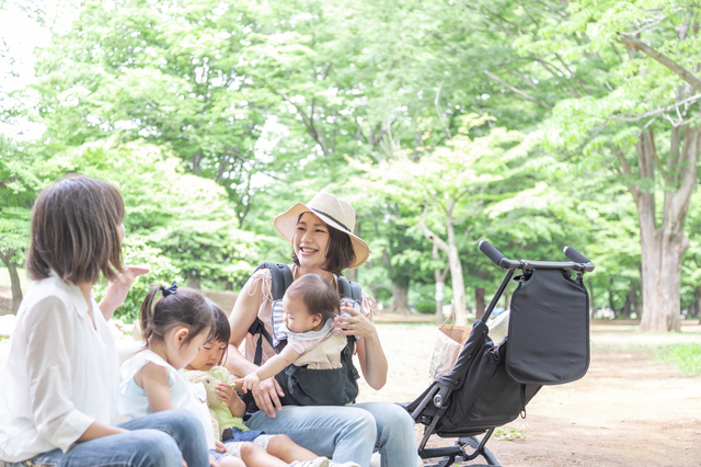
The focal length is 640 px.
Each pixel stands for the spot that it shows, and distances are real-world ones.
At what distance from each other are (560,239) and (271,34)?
10491mm

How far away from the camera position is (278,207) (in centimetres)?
1681

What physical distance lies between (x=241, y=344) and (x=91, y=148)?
886 cm

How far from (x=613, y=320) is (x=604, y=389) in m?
21.9

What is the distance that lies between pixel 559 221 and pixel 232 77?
10.2m

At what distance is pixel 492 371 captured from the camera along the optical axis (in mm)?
2533

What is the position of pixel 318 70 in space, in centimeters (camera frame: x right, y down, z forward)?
(-93, -467, 1825)

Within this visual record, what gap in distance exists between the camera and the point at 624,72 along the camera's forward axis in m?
9.37

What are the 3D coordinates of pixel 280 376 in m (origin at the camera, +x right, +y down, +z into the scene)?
(-0.26, 0.53, 2.36)

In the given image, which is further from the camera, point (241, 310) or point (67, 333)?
point (241, 310)

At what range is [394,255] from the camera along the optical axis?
21781mm

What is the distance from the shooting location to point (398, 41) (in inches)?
546

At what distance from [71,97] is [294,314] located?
13254mm

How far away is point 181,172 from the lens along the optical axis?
12.7m

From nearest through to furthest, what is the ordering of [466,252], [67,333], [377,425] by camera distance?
[67,333] < [377,425] < [466,252]

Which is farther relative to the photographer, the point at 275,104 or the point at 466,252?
the point at 466,252

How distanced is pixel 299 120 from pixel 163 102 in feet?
15.4

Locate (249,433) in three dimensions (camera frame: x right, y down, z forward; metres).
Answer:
(-0.35, 0.69, 2.20)

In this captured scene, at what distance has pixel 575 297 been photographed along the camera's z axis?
2.65 metres

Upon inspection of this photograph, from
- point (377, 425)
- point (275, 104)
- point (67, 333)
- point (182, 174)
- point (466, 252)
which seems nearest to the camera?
point (67, 333)

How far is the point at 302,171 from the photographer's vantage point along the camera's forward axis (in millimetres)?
18188

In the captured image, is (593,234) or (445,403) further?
(593,234)

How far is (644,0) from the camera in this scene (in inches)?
285
